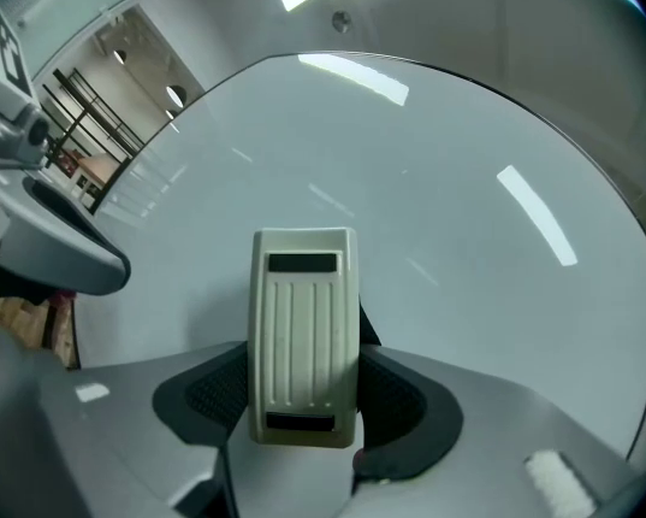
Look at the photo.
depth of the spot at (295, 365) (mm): 70
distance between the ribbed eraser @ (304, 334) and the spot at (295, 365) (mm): 14
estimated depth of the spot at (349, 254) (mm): 83
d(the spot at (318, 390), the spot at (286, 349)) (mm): 22
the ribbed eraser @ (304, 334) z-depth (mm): 73
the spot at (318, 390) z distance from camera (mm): 68
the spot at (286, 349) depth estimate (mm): 72
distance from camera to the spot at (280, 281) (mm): 79
